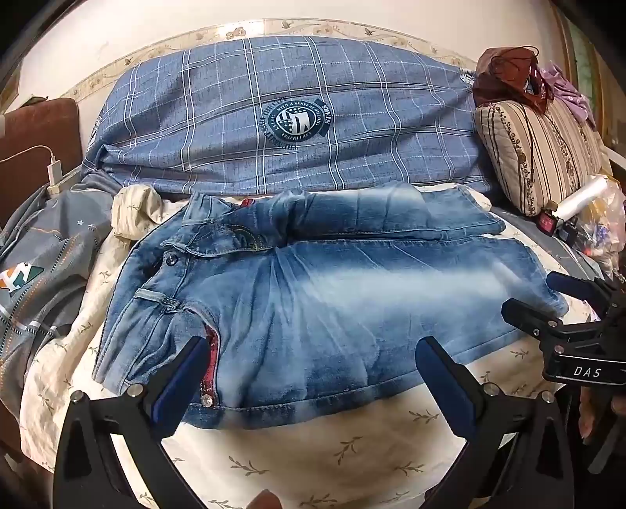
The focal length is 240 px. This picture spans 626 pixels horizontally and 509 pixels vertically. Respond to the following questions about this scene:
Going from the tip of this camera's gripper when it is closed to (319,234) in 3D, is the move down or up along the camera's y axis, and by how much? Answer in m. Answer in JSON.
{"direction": "up", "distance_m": 0.077}

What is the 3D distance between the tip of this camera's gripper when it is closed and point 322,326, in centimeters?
7.7

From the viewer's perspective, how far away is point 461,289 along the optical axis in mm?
235

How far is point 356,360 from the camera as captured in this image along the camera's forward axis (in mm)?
180

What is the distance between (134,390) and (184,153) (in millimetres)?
464

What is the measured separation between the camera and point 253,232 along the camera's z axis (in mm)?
278

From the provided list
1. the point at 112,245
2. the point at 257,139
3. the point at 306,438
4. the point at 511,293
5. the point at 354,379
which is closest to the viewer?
the point at 306,438

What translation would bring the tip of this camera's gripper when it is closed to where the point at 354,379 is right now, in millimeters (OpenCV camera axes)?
(33, 50, 36)

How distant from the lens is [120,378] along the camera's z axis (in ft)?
0.439

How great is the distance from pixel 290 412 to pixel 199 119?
56.1 centimetres

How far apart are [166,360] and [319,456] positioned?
0.137 metres

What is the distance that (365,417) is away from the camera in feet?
0.490

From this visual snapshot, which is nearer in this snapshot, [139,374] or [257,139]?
[139,374]

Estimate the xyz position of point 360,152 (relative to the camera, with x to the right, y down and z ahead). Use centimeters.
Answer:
(10.6, -25.2, 47.5)

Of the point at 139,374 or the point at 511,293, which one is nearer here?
the point at 139,374

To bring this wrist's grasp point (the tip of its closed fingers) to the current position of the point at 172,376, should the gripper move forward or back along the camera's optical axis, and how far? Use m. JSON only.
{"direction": "back", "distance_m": 0.057}

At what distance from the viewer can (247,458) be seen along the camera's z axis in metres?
0.123

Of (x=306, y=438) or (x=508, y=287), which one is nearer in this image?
(x=306, y=438)

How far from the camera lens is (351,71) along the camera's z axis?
1.396 feet

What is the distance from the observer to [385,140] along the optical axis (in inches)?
18.56

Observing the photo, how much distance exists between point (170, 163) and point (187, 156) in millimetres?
39

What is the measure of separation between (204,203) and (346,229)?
0.241 meters

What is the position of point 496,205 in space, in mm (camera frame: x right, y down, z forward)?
(537, -182, 530)

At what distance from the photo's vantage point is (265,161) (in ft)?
1.494

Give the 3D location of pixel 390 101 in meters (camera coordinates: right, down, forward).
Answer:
(0.192, -0.407, 0.462)

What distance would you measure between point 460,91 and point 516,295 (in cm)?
62.5

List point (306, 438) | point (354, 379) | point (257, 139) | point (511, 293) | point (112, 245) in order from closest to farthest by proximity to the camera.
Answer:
point (306, 438) → point (354, 379) → point (511, 293) → point (112, 245) → point (257, 139)
